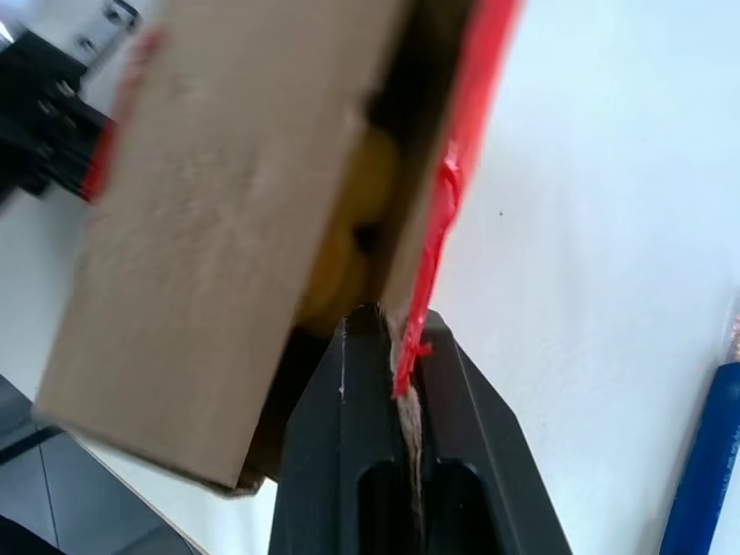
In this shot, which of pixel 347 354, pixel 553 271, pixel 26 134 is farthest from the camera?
pixel 553 271

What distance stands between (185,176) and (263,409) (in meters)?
0.05

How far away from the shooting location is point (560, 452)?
0.18 m

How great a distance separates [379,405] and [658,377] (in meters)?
0.18

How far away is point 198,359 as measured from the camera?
0.09 m

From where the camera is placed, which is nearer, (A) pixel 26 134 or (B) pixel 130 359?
(B) pixel 130 359

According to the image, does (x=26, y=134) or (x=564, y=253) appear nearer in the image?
(x=26, y=134)

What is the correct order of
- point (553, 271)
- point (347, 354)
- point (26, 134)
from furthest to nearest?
point (553, 271) → point (26, 134) → point (347, 354)

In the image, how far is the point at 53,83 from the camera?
0.523ft

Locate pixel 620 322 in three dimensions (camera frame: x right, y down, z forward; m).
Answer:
(0.109, 0.020, 0.194)

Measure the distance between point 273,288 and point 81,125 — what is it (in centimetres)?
12.6

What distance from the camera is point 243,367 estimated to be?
0.09 metres

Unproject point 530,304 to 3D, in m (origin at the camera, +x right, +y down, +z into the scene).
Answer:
(0.072, 0.013, 0.197)

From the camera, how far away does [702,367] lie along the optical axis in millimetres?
189

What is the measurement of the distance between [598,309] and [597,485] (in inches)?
2.82

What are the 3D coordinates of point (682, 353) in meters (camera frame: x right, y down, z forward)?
(0.134, 0.033, 0.191)

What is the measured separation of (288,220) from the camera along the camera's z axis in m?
0.09

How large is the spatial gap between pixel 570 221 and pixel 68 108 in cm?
20.3

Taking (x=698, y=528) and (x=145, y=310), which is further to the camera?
(x=698, y=528)

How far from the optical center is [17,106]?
0.15m

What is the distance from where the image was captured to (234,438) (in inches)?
3.38

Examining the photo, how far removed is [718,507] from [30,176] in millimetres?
287

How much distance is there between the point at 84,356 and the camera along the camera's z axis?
0.09 metres
